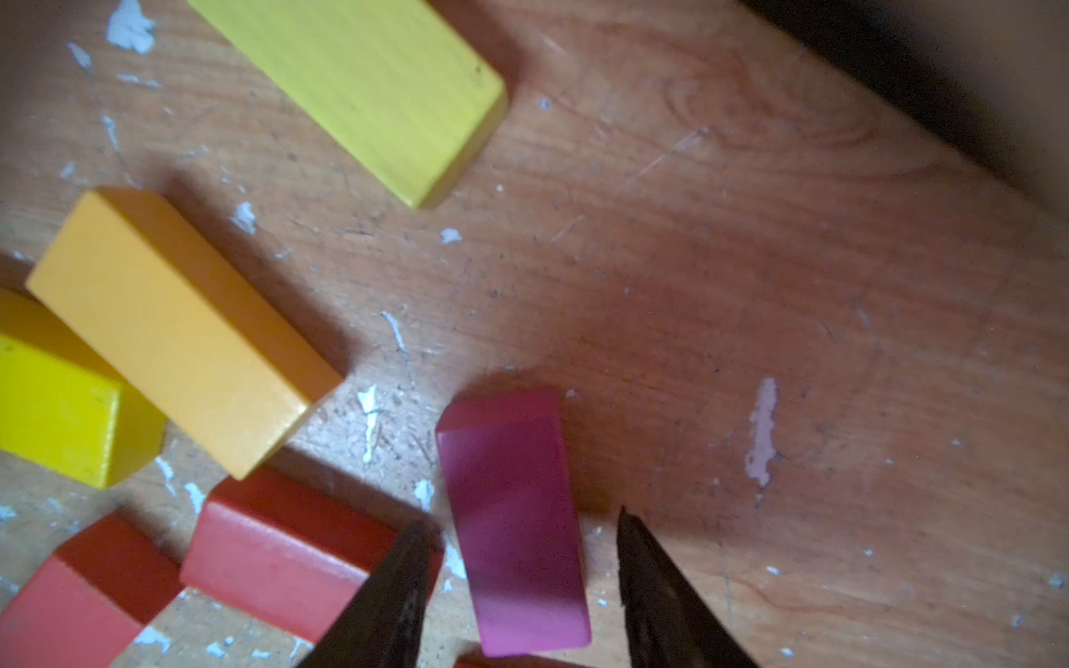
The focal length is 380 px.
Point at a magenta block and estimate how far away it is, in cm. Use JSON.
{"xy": [499, 435], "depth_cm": 8.2}
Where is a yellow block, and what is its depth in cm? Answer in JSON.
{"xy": [131, 276], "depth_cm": 7.8}
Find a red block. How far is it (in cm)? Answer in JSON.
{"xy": [284, 555], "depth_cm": 9.2}
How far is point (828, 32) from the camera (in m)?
0.076
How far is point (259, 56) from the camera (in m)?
0.069
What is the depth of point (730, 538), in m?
0.103
